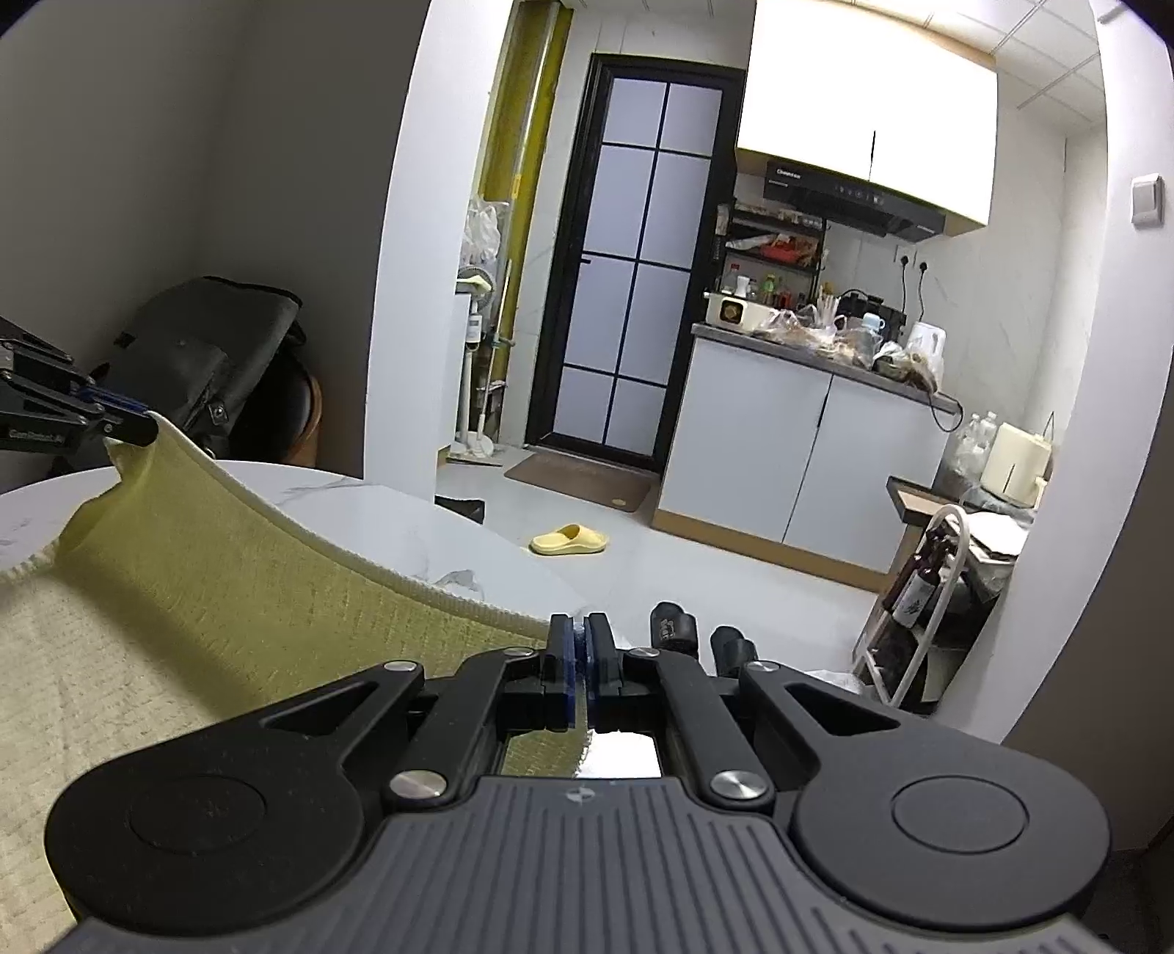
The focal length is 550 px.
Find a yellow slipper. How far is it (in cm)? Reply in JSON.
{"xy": [577, 538], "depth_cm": 182.6}
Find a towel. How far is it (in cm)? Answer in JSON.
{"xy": [181, 604], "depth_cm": 18.9}
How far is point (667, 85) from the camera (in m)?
1.93
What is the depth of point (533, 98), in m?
1.95
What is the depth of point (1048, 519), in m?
0.70
